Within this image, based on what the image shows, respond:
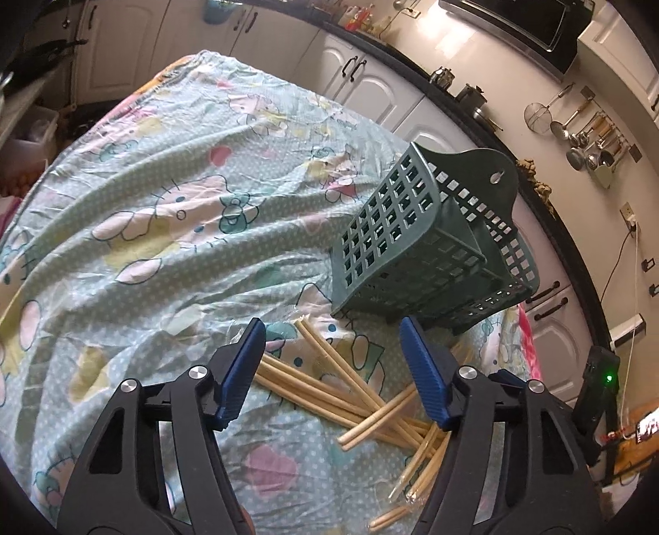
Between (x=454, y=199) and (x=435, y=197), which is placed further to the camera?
(x=454, y=199)

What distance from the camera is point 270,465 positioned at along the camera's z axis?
0.110m

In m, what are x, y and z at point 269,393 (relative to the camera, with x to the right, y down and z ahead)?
(-0.037, 0.080, 0.137)

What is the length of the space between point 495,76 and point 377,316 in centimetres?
146.1

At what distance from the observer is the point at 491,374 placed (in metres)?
0.230

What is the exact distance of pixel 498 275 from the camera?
0.558 feet

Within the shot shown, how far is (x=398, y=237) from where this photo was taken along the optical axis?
14.7 cm

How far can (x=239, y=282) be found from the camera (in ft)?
0.550

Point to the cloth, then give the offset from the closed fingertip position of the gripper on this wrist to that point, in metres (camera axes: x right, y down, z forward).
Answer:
[136, 231], offset (-0.135, -0.057, 0.009)

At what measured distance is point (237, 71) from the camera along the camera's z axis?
0.340 metres

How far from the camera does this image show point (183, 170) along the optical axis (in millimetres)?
187

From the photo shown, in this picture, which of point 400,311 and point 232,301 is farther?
point 400,311

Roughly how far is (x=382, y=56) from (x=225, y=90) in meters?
0.826

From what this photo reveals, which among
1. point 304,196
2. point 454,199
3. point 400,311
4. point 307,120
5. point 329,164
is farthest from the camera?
point 307,120

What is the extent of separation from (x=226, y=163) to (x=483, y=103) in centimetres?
130.5

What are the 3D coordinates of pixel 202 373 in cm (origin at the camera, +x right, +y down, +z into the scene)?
(-4.1, 3.7, 7.0)

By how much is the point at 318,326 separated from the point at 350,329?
2.7cm

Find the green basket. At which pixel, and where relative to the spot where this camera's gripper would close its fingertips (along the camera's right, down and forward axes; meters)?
[428,255], offset (0.060, -0.039, 0.014)

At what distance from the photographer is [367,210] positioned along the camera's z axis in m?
0.193
